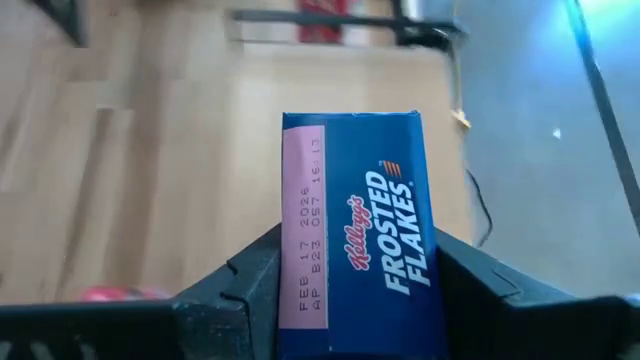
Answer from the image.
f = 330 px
What's the range from the camera to the spot at pixel <165, 173> (centimetres)? Just the number.
40.3
At what distance from the camera does the spot at pixel <392, 80> appear (centimetres)? Just the number.
29.9
Figure out the depth difference between the spot at pixel <555, 159> and the closer spot at pixel <103, 245>
Use centimetres. Just the number.
107.8
Which lies at the greater depth: the spot at pixel <585, 138> or the spot at pixel <336, 161>?
spot at pixel <585, 138>
distance from the spot at pixel <555, 159> to the spot at pixel <336, 161> (centimetres)? Just the number.
170.6
Range to the spot at pixel <91, 88> (centimetres)? Just the number.
42.9
